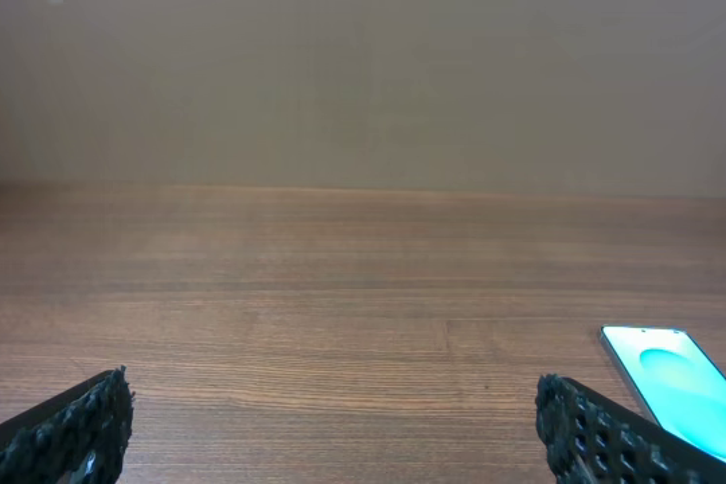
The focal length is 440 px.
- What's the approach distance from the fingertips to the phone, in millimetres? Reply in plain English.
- The phone is 153 millimeters ahead.
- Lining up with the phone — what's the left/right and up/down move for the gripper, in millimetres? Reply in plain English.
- Shift it 244 millimeters to the right and 160 millimeters down.
